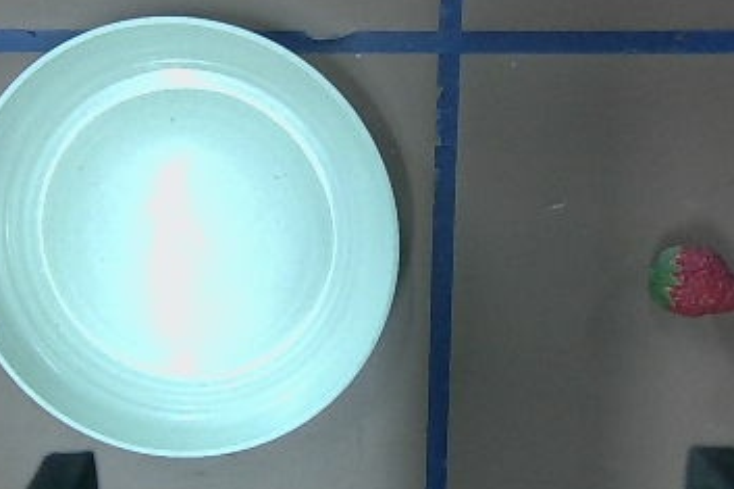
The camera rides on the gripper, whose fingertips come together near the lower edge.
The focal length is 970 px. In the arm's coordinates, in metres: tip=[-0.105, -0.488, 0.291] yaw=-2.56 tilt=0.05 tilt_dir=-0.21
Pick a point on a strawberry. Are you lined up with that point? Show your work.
Strawberry: at (693, 284)
Where the gripper would land: (383, 217)
Offset right in the picture ≈ 0.131 m
Offset up in the picture ≈ -0.028 m
Picture right, in the arm's axes = (cos(yaw), sin(yaw)) = (cos(-2.56), sin(-2.56)) = (-0.836, -0.549)
Picture up, in the arm's axes = (-sin(yaw), cos(yaw)) = (0.549, -0.836)
Move = offset right × picture right + offset up × picture up = 0.131 × (-0.836, -0.549) + (-0.028) × (0.549, -0.836) = (-0.125, -0.049) m
Goal = tip + move = (-0.105, -0.488) + (-0.125, -0.049) = (-0.230, -0.537) m
Distance to move = √((-0.125)² + (-0.049)²) = 0.134 m
Lined up (within 0.02 m)? 0.134 ≥ 0.02, so no
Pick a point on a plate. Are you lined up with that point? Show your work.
Plate: at (181, 236)
Where the gripper would land: (383, 217)
Offset right in the picture ≈ -0.092 m
Offset up in the picture ≈ -0.009 m
Picture right, in the arm's axes = (cos(yaw), sin(yaw)) = (cos(-2.56), sin(-2.56)) = (-0.836, -0.549)
Picture up, in the arm's axes = (-sin(yaw), cos(yaw)) = (0.549, -0.836)
Move = offset right × picture right + offset up × picture up = -0.092 × (-0.836, -0.549) + (-0.009) × (0.549, -0.836) = (0.072, 0.058) m
Goal = tip + move = (-0.105, -0.488) + (0.072, 0.058) = (-0.033, -0.430) m
Distance to move = √(0.072² + 0.058²) = 0.092 m
Lined up (within 0.02 m)? 0.092 ≥ 0.02, so no
